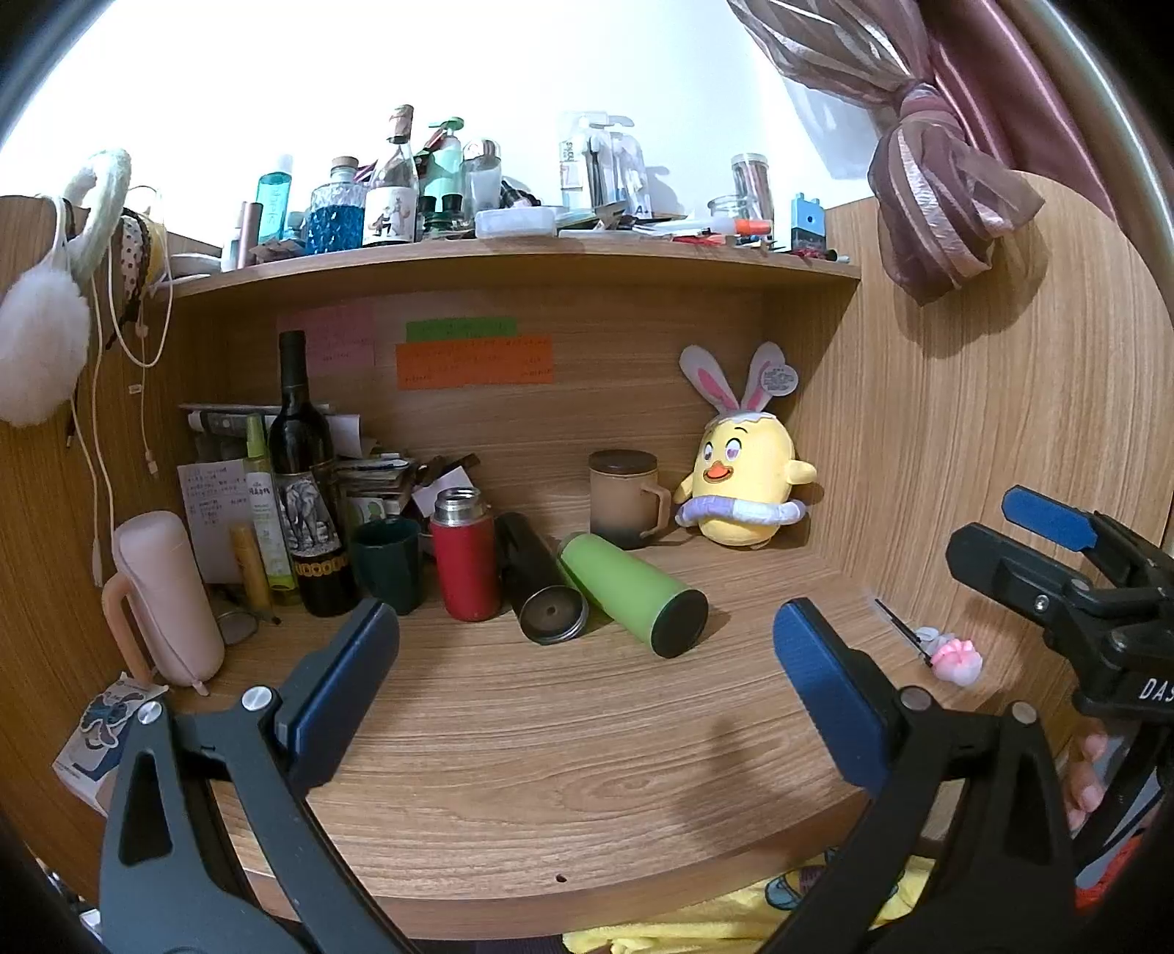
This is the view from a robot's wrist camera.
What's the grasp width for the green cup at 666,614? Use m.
The green cup at 666,614 measures 0.06 metres across.
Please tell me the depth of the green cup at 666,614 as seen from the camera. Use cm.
Seen from the camera, the green cup at 666,614 lies at a depth of 35 centimetres.
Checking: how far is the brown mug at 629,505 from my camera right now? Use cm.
The brown mug at 629,505 appears at a camera distance of 56 centimetres.
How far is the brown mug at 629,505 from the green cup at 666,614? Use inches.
A string stretched from the brown mug at 629,505 to the green cup at 666,614 would measure 9 inches.
